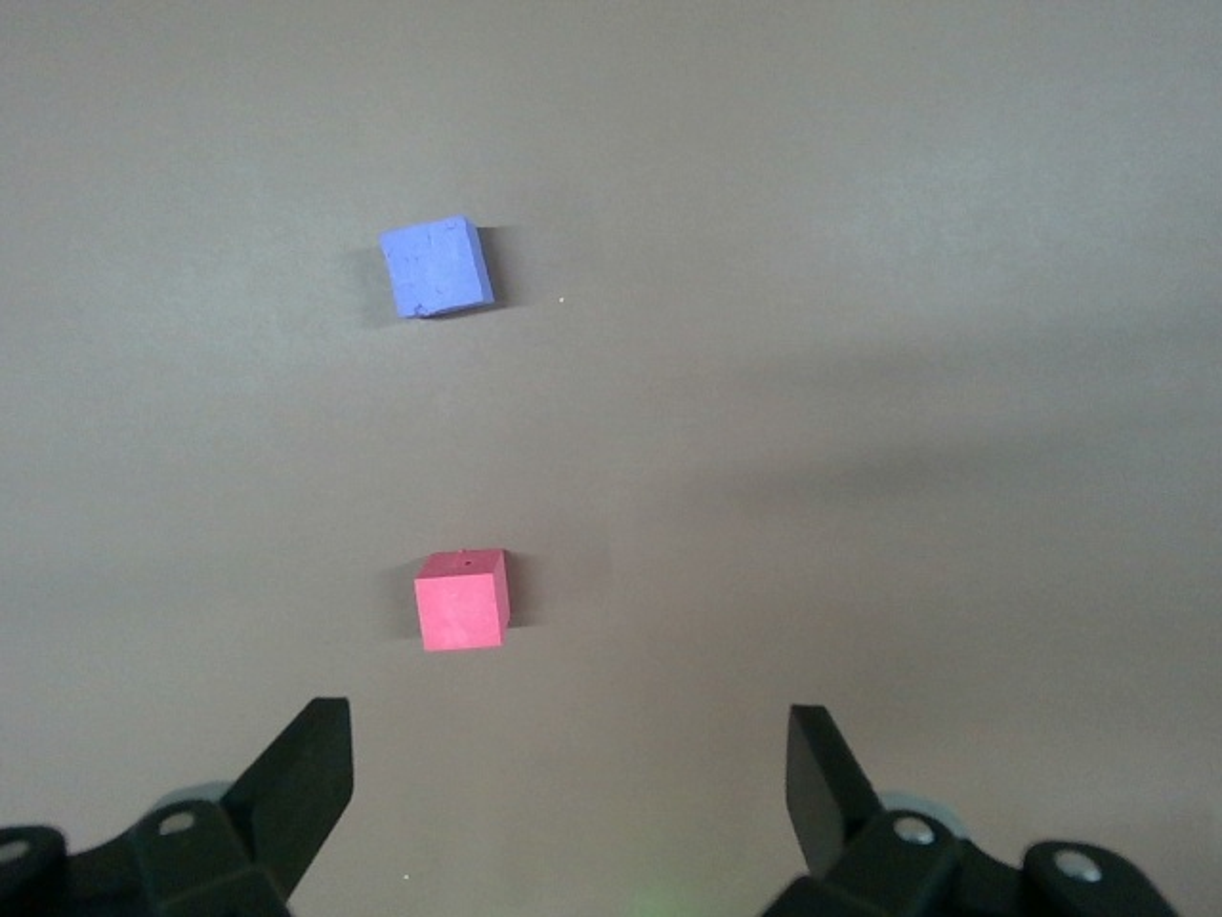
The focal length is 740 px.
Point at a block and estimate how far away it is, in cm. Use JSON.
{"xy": [434, 258], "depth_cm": 51.1}
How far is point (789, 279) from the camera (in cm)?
57.7
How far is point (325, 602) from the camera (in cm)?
61.5
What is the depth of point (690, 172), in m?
0.560
